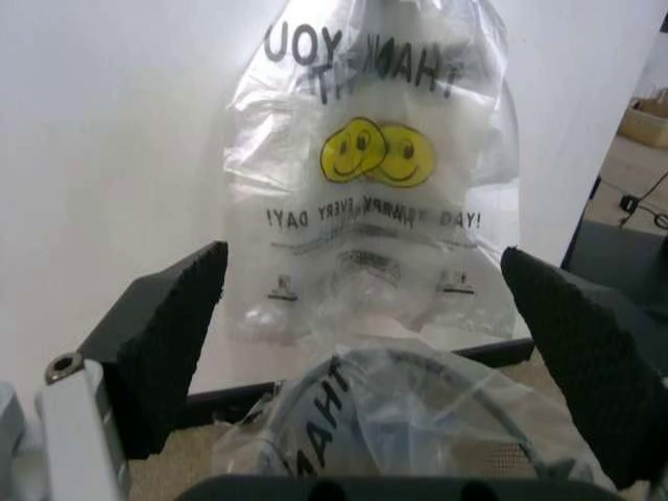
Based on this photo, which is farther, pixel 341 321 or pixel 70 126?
pixel 341 321

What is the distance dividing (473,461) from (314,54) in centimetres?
34.0

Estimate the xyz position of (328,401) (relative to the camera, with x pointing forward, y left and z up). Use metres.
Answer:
(0.315, 0.002, -0.100)

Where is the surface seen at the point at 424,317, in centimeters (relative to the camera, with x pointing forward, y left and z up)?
(47.7, -13.2, -6.4)

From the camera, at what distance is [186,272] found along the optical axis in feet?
0.326

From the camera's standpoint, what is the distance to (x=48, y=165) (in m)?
0.360

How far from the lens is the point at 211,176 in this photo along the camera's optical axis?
416 mm

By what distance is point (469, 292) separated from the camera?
443 millimetres

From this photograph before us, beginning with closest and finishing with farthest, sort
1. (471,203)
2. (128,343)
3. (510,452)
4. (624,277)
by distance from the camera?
1. (128,343)
2. (510,452)
3. (471,203)
4. (624,277)

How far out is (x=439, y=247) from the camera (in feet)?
1.444

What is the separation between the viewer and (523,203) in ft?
1.959

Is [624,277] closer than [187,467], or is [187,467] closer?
[187,467]

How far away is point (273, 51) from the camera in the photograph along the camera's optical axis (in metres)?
0.351

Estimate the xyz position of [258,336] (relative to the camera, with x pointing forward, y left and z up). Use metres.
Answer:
(0.427, 0.090, -0.075)

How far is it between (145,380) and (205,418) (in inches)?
21.51

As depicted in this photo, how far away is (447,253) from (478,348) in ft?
1.190

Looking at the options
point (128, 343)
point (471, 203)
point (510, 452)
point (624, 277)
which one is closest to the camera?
point (128, 343)

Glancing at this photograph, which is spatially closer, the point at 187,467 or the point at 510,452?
the point at 510,452

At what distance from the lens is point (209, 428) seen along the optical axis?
0.570 metres

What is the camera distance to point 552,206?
625 millimetres

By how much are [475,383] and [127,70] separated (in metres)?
0.421

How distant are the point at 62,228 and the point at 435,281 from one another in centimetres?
45.8

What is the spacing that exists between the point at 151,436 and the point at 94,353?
2.0 cm
